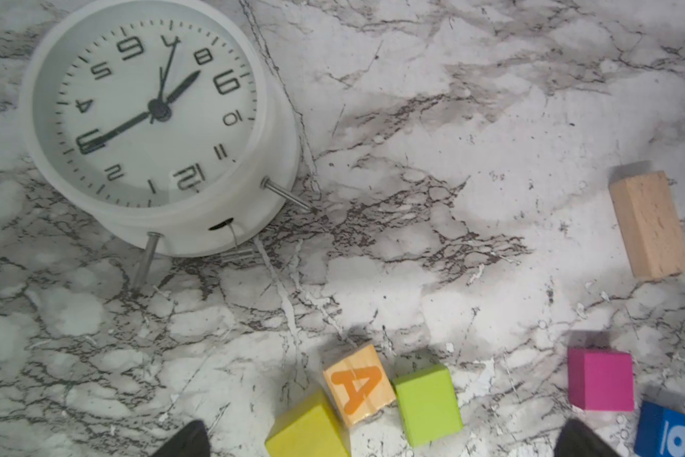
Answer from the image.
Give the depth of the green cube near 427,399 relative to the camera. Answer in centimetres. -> 18.7
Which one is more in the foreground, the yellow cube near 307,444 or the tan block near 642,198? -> yellow cube
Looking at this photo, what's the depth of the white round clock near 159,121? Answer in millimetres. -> 163
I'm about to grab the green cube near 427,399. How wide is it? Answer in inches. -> 1.2
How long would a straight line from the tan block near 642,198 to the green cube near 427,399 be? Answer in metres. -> 0.173
